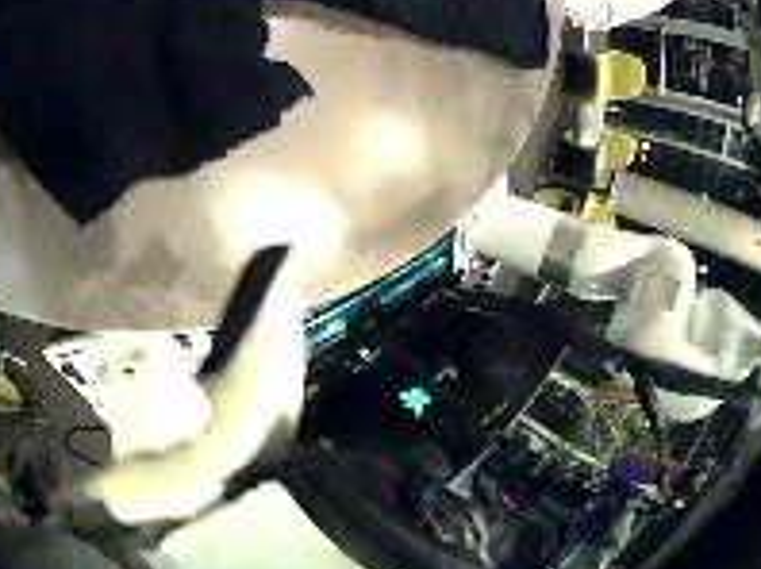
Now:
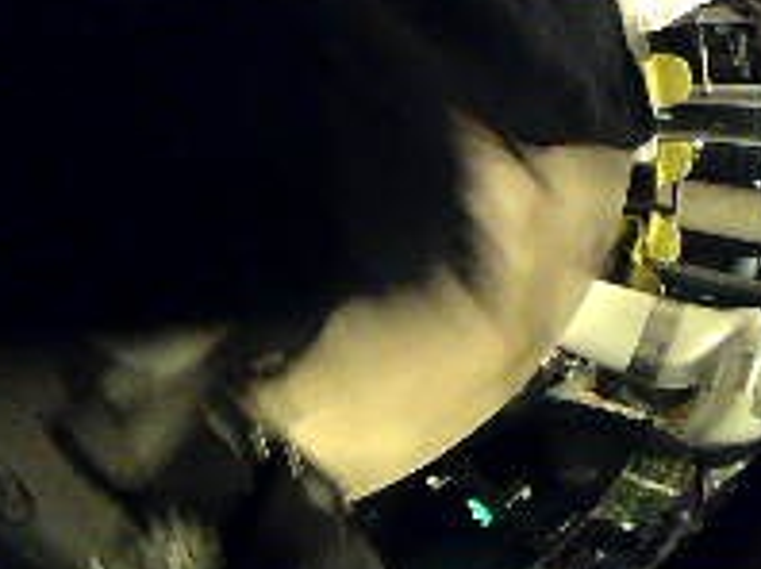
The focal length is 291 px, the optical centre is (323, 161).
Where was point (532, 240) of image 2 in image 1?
[427, 86]
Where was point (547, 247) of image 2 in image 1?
[442, 101]
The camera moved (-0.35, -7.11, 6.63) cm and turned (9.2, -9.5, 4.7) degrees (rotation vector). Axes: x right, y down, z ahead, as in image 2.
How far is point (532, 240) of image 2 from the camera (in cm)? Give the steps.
In image 1: (427, 86)
Lens distortion: too large to triangulate
Depth by eye ≈ 12.8 cm
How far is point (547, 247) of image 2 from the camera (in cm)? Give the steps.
In image 1: (442, 101)
Lens distortion: too large to triangulate
Depth by eye ≈ 13.5 cm
